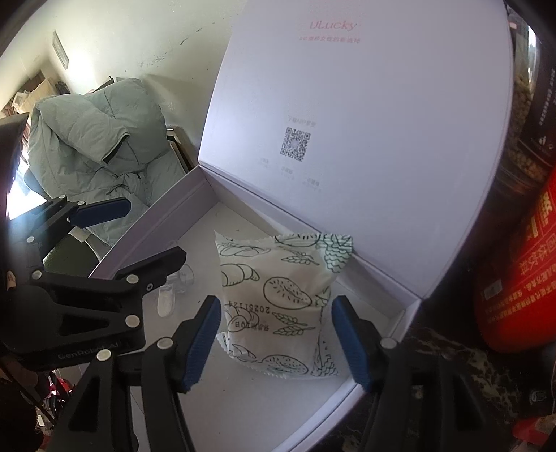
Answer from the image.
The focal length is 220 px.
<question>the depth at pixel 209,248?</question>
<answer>0.216 m</answer>
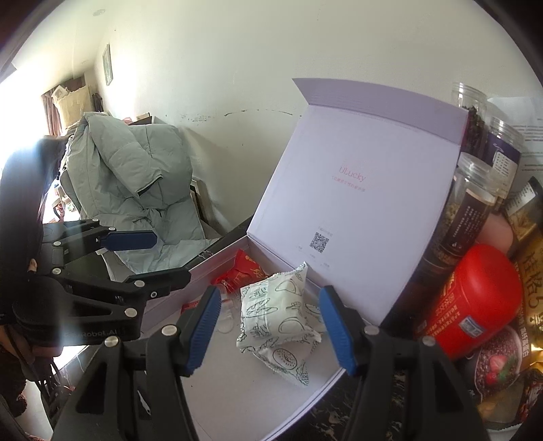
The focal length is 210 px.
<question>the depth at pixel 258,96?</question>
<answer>0.418 m</answer>
